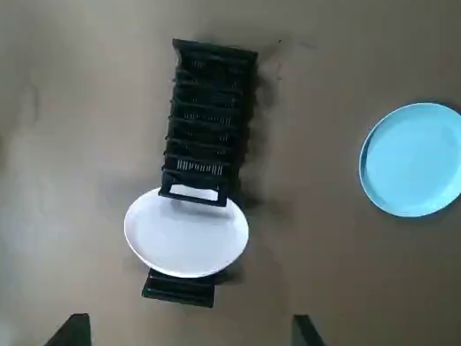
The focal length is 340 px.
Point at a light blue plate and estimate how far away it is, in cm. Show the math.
Position in the image: (418, 153)
Endpoints: (379, 121), (456, 198)
Size in pixels = √((456 − 379)² + (198 − 121)²) = 109 px
True size ≈ 18.1 cm
Distance = focal length × true size / size in pixels = 340 × 18.1 / 109 = 56.5 cm
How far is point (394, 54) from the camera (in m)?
0.531
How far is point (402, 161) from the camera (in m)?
0.565
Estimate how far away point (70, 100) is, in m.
0.571
